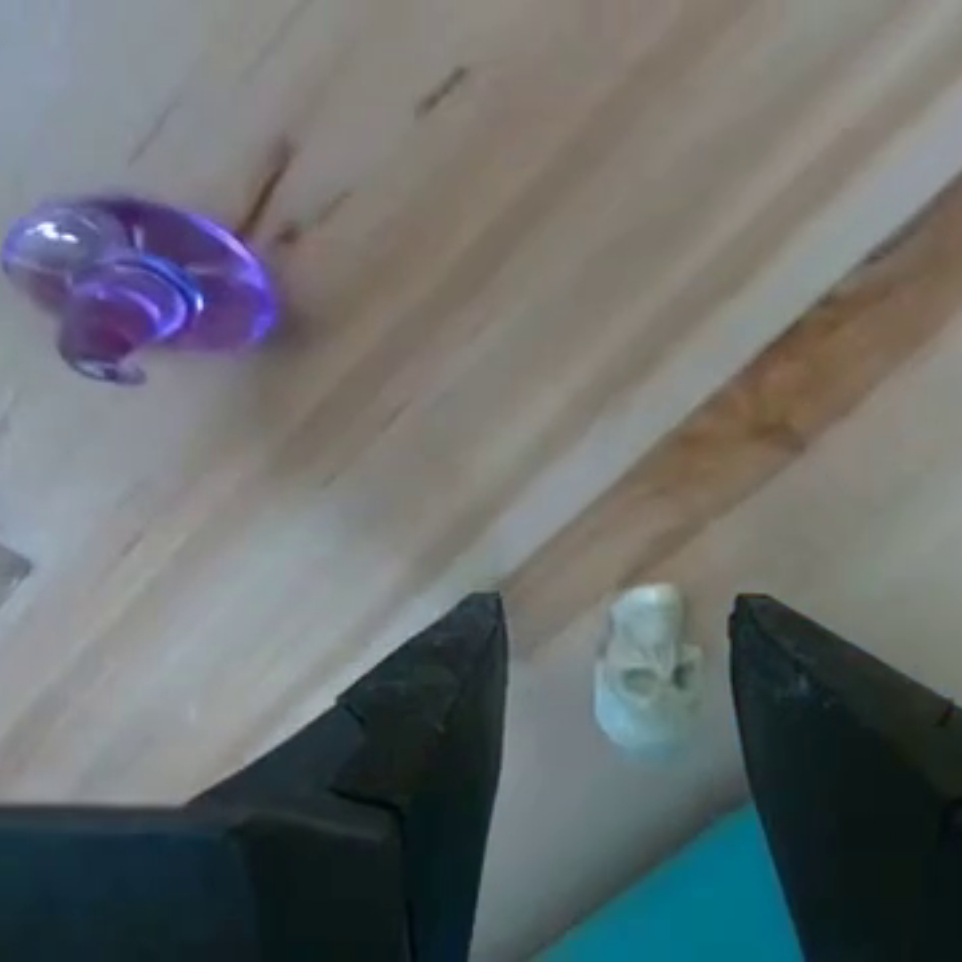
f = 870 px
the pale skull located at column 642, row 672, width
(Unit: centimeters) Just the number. 1.6
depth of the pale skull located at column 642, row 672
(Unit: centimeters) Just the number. 12.4
